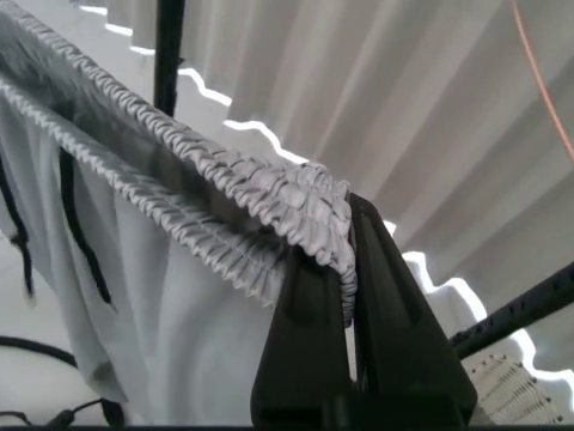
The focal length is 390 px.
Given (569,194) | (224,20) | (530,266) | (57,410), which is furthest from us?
(224,20)

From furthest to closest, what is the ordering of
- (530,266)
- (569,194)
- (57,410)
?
(530,266)
(569,194)
(57,410)

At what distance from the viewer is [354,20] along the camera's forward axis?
110.8 cm

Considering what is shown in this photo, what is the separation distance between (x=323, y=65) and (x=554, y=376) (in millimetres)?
1307

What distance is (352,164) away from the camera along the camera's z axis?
138.2 cm

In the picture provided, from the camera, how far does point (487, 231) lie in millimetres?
1137

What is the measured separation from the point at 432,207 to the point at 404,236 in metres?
0.162

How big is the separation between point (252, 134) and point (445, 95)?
0.771 metres

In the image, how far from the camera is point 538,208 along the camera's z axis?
1.023 metres

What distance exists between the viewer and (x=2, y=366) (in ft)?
2.789

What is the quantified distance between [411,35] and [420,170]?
40.4 cm

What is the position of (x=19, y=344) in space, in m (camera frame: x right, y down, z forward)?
(-0.601, 0.291, 0.886)

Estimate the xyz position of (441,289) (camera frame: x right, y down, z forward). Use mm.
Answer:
(557, 265, 1345)

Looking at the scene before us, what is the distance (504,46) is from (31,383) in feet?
4.378

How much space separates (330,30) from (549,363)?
1.311 metres

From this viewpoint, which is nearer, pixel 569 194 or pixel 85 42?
pixel 569 194

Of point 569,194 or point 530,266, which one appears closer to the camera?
point 569,194

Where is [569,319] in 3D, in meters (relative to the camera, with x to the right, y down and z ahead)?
(0.894, 0.327, 1.154)

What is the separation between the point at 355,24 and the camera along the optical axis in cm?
111.0

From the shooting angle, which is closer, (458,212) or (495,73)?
(495,73)

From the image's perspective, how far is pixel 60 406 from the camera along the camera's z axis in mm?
840

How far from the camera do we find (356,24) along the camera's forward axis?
3.633 feet

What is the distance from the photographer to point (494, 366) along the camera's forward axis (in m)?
0.729
